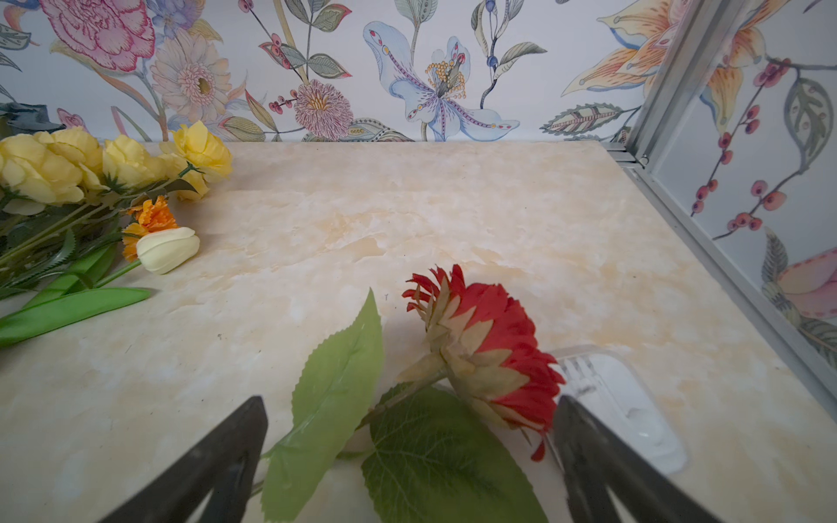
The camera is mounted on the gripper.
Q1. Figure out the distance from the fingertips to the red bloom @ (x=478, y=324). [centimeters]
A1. approx. 5.6 cm

